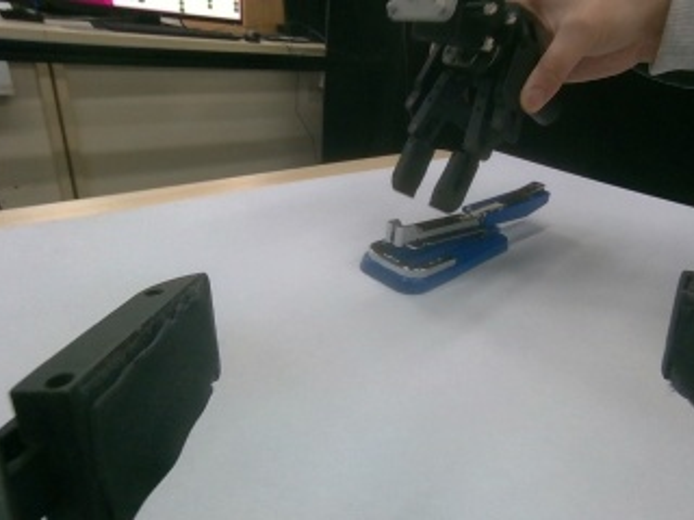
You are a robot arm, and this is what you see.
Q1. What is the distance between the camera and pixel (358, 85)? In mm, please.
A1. Approx. 1492 mm.

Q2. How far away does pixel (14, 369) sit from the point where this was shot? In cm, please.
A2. Approx. 23.7 cm.

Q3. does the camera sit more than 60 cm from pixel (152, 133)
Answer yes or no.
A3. Yes.

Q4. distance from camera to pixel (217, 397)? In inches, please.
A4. Approx. 8.9 in.

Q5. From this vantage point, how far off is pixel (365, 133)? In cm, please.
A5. Approx. 153.1 cm.

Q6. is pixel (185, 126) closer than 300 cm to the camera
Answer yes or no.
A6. Yes.

